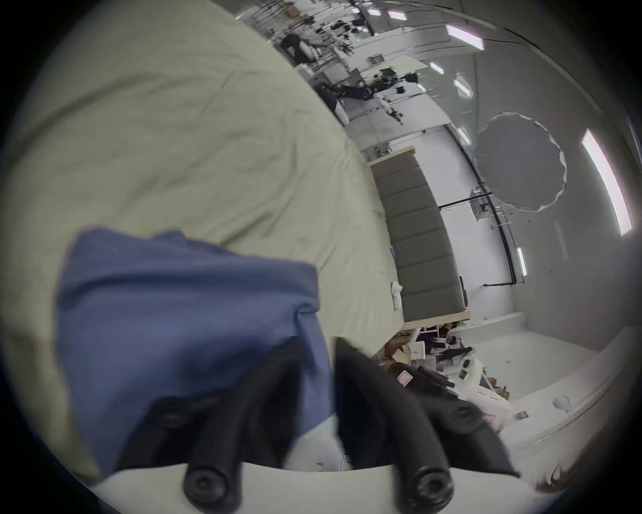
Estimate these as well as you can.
**Check whether pixel (250, 220) lies at a greater depth than pixel (345, 170).**
no

**how far away is pixel (323, 322) from the camera in this shot
A rough figure will do. Spell it out.**
two hundred eighty-seven millimetres

**Less than 200 millimetres between the lens and pixel (158, 212)?**
yes

**Give me the range from the camera to pixel (233, 285). A rough figure will do. Spell it out.**
one hundred forty-nine millimetres

**the depth at pixel (288, 214)? A rough figure will do. Spell it out.**
two hundred seventy-seven millimetres

